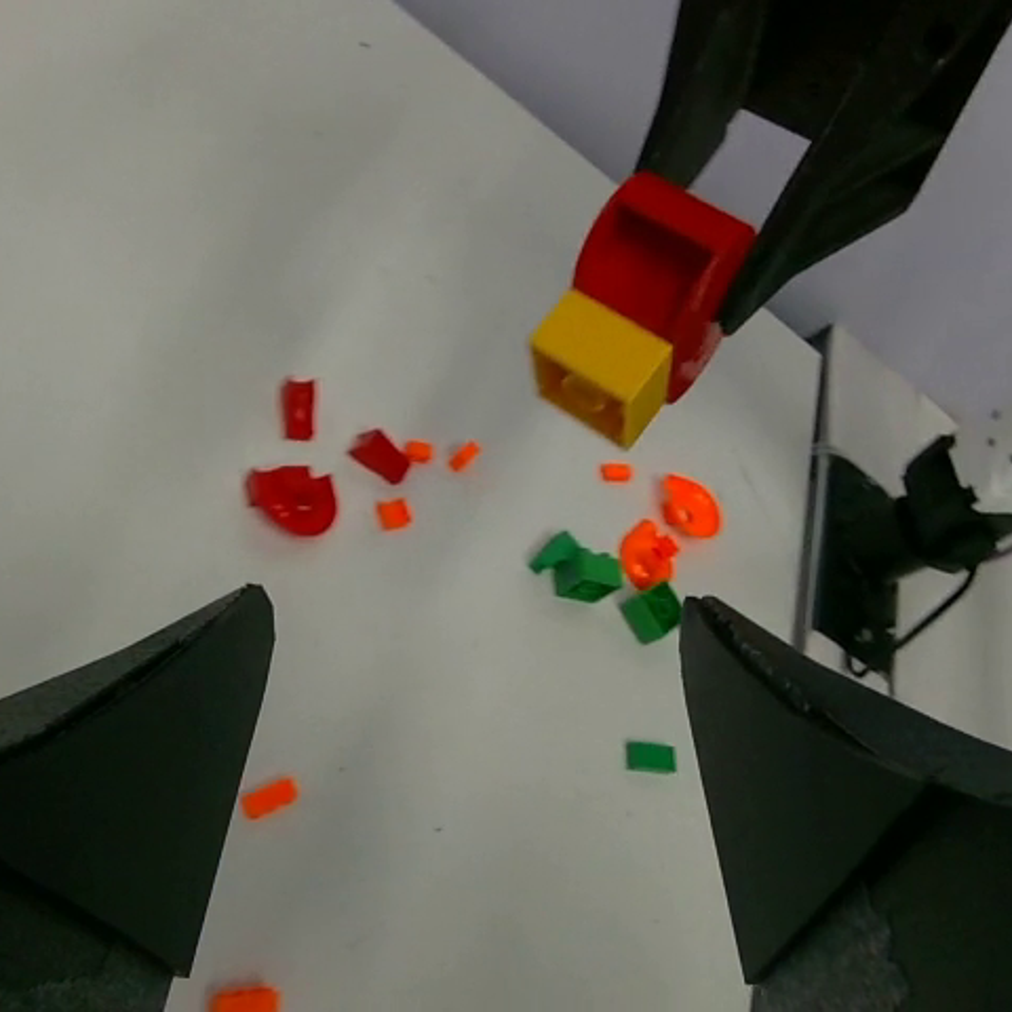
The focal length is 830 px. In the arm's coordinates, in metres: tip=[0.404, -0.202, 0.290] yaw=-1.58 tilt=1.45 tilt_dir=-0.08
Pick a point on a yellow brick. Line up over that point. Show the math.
Yellow brick: pixel (599, 367)
Going straight down, the gripper lands at: (179, 838)
Error right in the picture ≈ 0.033 m
Error up in the picture ≈ 0.073 m
Picture right, in the arm's axes = (cos(yaw), sin(yaw)) = (cos(-1.58), sin(-1.58)) = (-0.009, -1.000)
Picture up, in the arm's axes = (-sin(yaw), cos(yaw)) = (1.000, -0.009)
Move = error right · picture right + error up · picture up = 0.033 · (-0.009, -1.000) + 0.073 · (1.000, -0.009) = (0.073, -0.034) m
Goal = tip + move = (0.404, -0.202) + (0.073, -0.034) = (0.477, -0.236) m
Distance to move = √(0.073² + (-0.034)²) = 0.081 m
Lined up before the move (within 0.02 m)? 0.081 ≥ 0.02, so no
